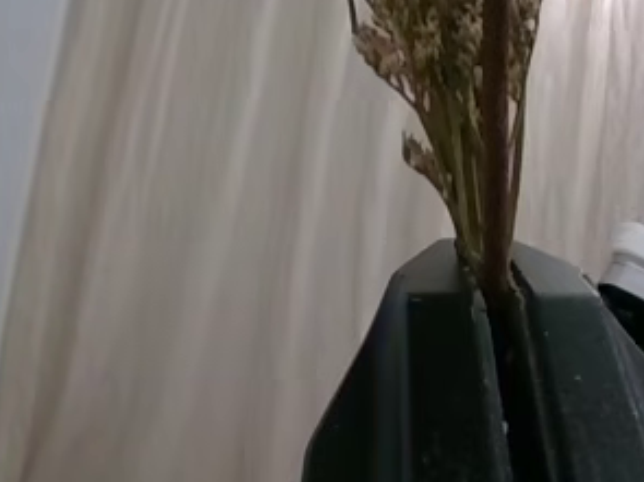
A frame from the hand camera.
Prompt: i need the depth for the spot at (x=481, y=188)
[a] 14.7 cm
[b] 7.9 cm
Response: b

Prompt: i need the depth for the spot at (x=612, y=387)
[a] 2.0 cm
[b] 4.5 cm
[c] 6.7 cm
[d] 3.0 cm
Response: c

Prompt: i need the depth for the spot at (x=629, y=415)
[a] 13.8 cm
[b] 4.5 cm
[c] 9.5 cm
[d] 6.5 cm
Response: d

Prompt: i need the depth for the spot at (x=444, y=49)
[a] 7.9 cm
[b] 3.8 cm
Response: a

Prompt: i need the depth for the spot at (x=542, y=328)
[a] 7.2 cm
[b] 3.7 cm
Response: a

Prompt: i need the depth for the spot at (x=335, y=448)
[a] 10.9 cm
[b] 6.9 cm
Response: b

